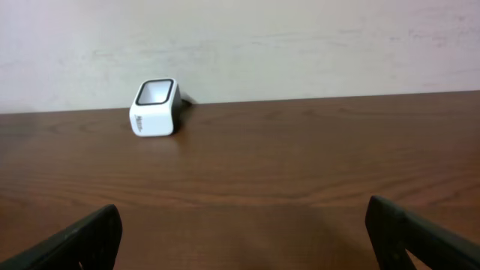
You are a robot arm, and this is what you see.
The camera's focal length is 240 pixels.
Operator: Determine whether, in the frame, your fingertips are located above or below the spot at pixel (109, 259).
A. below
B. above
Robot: B
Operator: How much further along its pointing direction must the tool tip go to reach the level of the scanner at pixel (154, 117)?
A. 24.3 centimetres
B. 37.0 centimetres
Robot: B
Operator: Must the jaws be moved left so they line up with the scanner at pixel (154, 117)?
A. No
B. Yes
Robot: B
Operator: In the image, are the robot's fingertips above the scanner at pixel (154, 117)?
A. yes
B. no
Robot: B
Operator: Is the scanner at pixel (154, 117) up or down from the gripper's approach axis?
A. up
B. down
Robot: B
